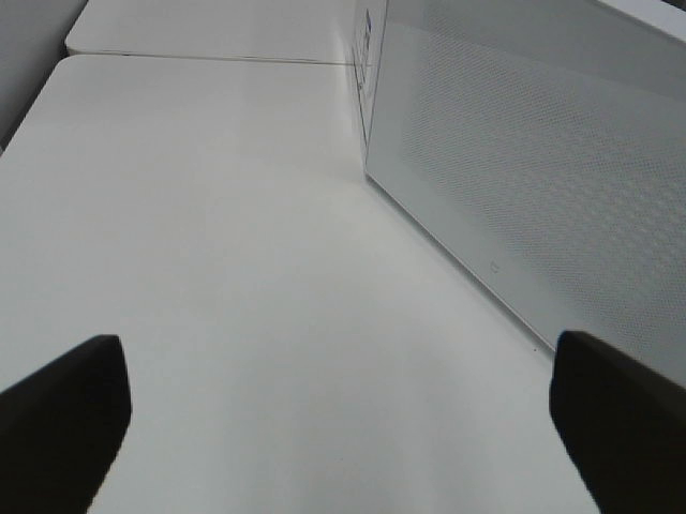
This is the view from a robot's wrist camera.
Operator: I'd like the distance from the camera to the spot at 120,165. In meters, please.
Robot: Its depth is about 0.529 meters.
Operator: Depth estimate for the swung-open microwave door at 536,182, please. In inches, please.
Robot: Estimated at 13.9 inches.
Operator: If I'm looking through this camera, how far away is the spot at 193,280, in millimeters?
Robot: The spot at 193,280 sits about 436 millimeters away.
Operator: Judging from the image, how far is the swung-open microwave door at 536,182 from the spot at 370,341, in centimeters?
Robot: approx 16.7 centimeters
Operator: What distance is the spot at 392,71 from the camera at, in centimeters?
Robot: That's 44.1 centimeters.
